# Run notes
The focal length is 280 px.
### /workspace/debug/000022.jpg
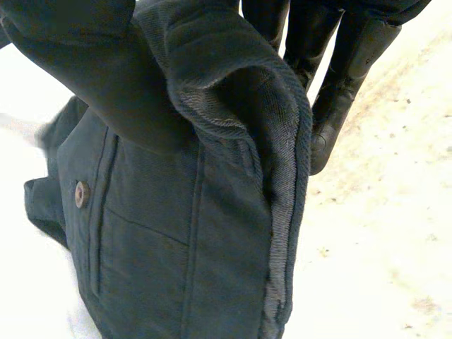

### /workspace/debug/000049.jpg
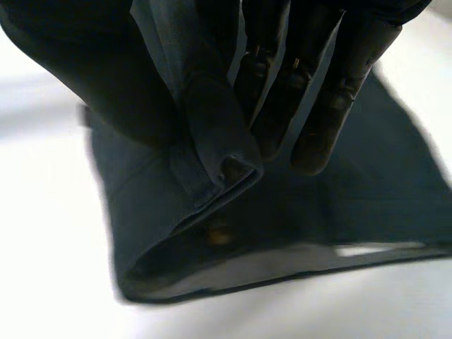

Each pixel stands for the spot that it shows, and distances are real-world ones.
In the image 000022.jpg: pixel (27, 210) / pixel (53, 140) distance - 5.8 inches.
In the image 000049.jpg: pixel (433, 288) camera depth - 13.5 inches.
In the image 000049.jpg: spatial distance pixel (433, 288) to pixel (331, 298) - 5.1 inches.
